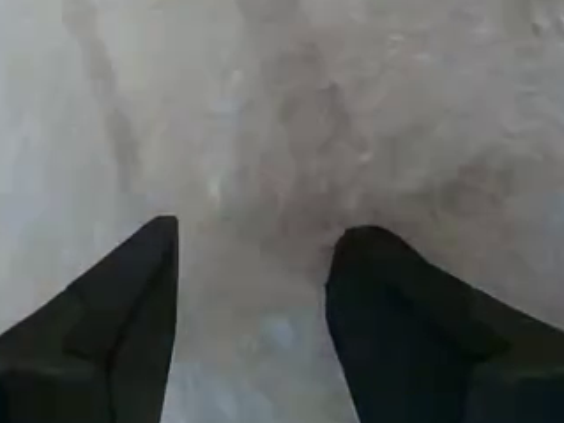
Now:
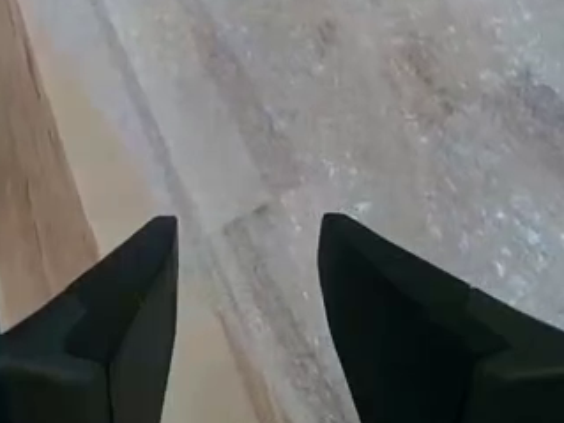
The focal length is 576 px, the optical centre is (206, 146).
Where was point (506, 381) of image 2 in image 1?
on the gripper
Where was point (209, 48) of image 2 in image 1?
[267, 59]
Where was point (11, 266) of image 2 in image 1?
out of view
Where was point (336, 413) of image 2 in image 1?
out of view
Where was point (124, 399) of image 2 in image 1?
on the gripper
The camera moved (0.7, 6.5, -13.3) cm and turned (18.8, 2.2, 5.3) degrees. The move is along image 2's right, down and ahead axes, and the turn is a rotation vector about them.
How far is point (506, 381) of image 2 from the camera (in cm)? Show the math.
In image 1: it moves with the camera, so can't triangulate
Estimated depth ≈ 5.4 cm
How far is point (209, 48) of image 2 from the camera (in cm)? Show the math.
In image 1: (267, 59)
Lens distortion: small
Without the rotation = (267, 59) rotated by (-18.8, -2.2, -5.3) degrees = (245, 245)
Parallax in y = 245 - 48 = 197 px
Pixels from centre = 245 - 146 = 99 px
Depth = (focal length × move down - pixels from centre × move ahead) / parallax = (576 × 6.5 - 99 × (-13.3)) / 197 = (3744 - (-1316.7)) / 197 = 5060.7 / 197 = 25.7 cm
